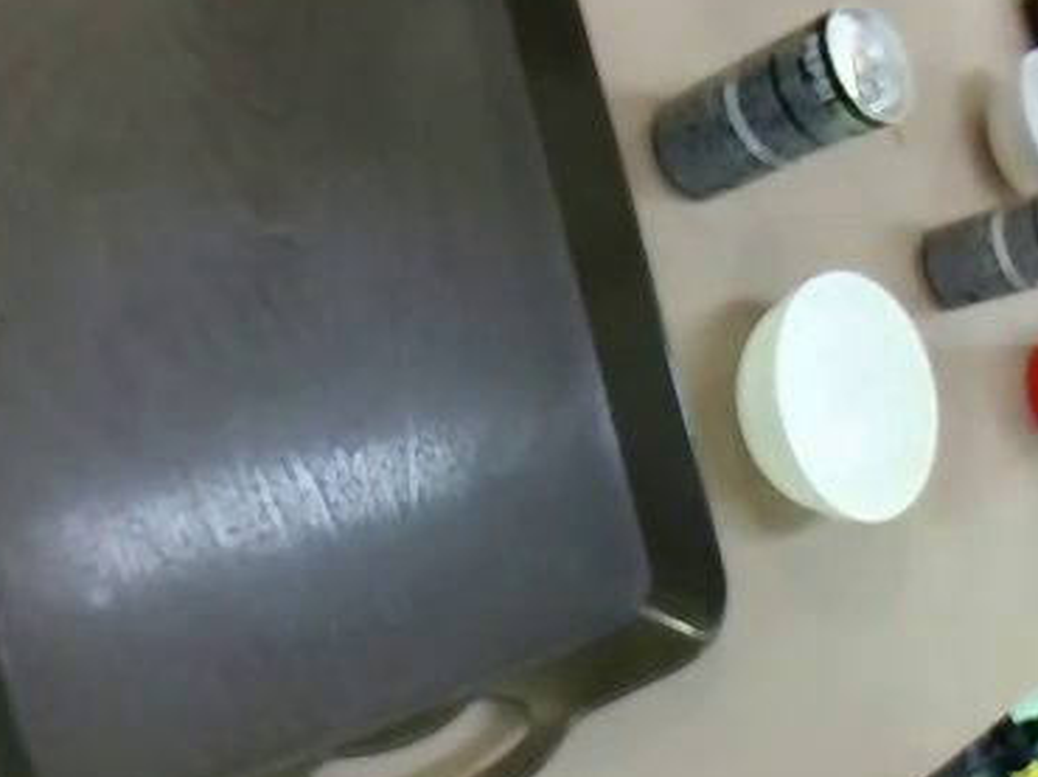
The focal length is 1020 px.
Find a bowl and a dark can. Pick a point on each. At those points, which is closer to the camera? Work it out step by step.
Bowl: pixel (834, 374), depth ≈ 44.7 cm
Dark can: pixel (834, 79), depth ≈ 36.4 cm
Compare the depths: 36.4 < 44.7
Answer: dark can
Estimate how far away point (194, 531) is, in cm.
31.8
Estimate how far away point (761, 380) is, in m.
0.435
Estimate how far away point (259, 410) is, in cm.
33.6
